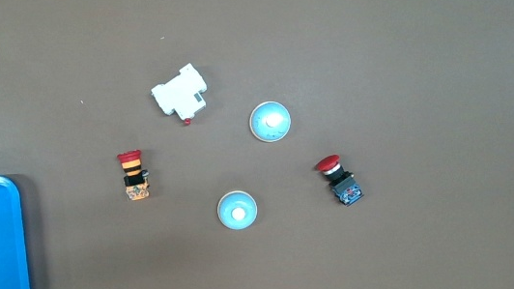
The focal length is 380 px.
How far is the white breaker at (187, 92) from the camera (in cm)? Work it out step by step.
Actual size ≈ 7.7 cm
Edge pixels: (162, 110), (204, 81)
Apparent size = √((204 - 162)² + (110 - 81)²) = 51 px
Distance from the camera = focal length × actual size / apparent size = 380 × 7.7 / 51 = 57.4 cm
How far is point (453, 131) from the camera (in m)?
0.60
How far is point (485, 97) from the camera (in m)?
0.59
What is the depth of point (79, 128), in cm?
61.3
